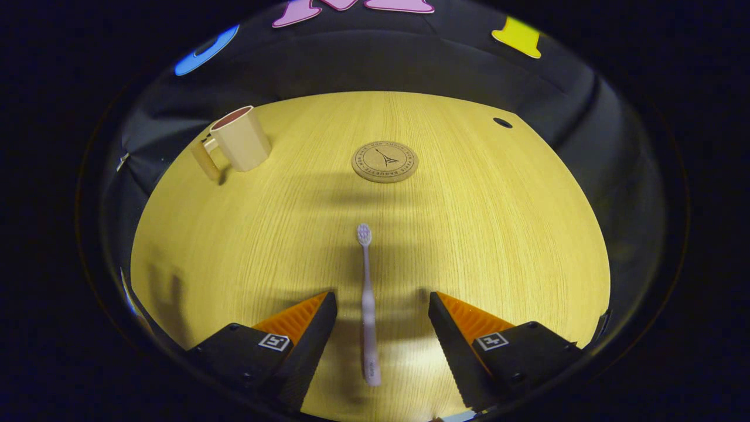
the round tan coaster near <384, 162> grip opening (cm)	9.1
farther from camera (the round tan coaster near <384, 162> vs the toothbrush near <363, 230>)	round tan coaster
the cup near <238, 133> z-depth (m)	0.186
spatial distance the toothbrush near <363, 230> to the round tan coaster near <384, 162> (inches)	4.6
